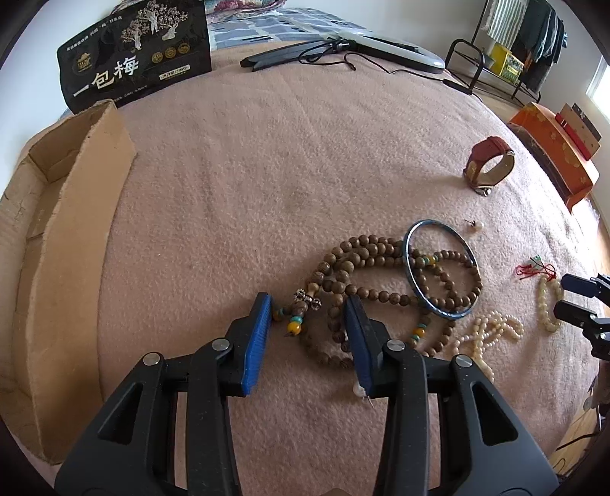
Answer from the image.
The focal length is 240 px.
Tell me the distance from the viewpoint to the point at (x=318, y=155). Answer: 173 mm
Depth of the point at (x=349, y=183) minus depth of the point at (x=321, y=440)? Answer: 75 mm
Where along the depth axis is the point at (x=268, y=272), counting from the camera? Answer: 127 mm
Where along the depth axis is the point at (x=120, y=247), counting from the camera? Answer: 125 mm
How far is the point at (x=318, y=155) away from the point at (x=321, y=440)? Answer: 187 mm
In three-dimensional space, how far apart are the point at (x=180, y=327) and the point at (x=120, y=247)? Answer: 76 mm
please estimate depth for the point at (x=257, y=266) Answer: 128 mm
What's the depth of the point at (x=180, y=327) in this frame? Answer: 108 mm
